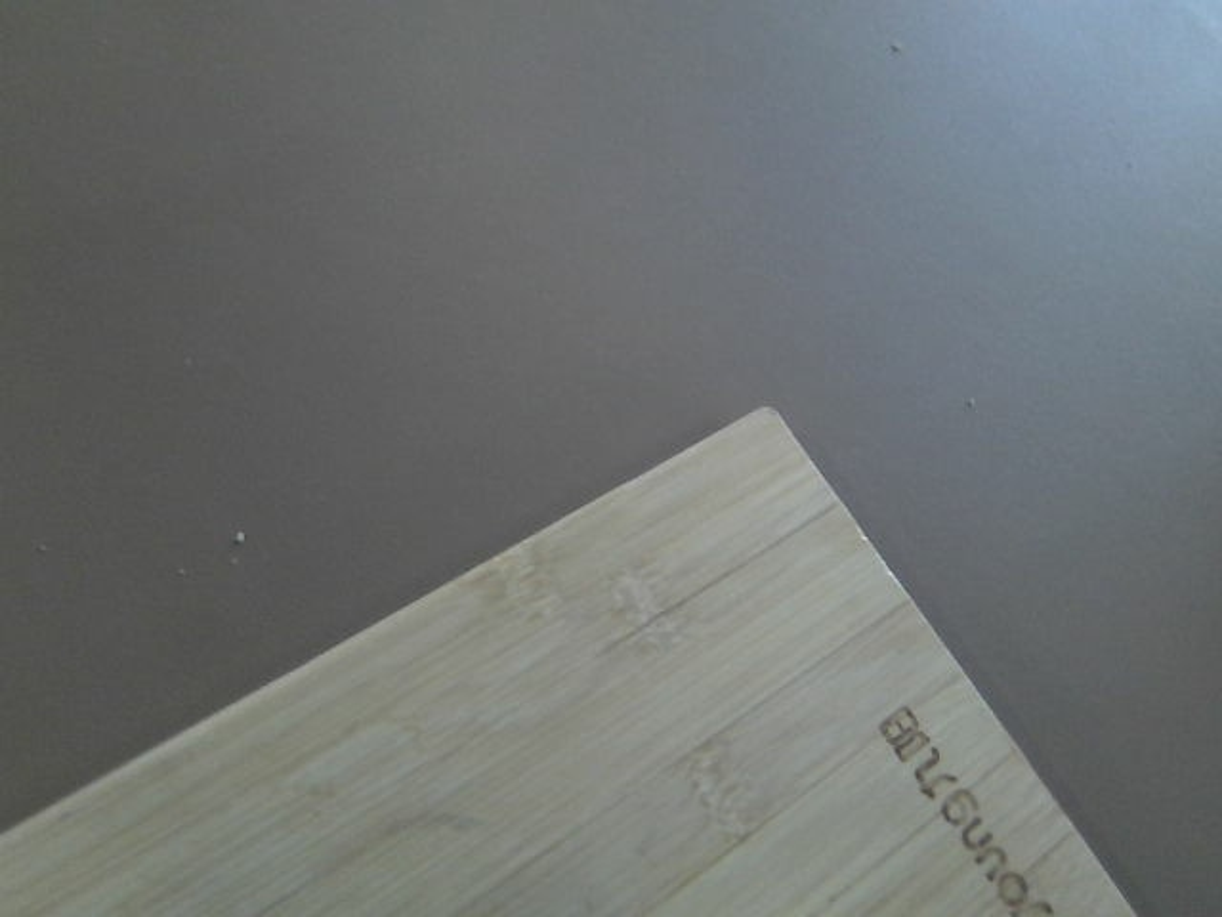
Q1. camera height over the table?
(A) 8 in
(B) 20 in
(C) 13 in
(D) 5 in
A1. A

